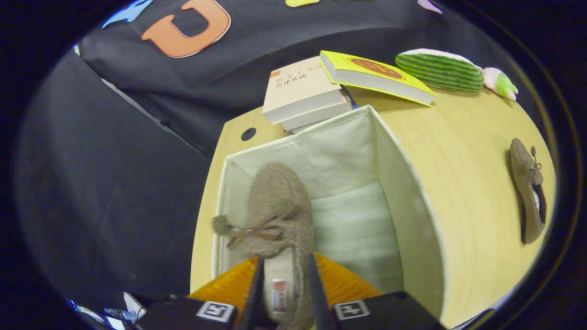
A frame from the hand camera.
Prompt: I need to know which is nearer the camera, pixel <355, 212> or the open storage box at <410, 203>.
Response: the open storage box at <410, 203>

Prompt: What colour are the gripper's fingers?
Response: Orange and black

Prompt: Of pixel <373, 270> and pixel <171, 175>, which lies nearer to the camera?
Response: pixel <373, 270>

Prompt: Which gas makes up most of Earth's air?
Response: Nitrogen

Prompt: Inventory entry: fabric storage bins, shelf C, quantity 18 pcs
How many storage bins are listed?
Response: 18 pcs

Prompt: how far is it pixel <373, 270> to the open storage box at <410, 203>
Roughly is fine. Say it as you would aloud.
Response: fourteen centimetres

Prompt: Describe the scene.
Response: A gripper with orange fingers holds a brown shoe over or inside an open pale fabric bin on a light wooden table. A matching shoe, some books and a green plush toy are also on the table. Dark fabric covers the area behind it.

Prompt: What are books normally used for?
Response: Reading

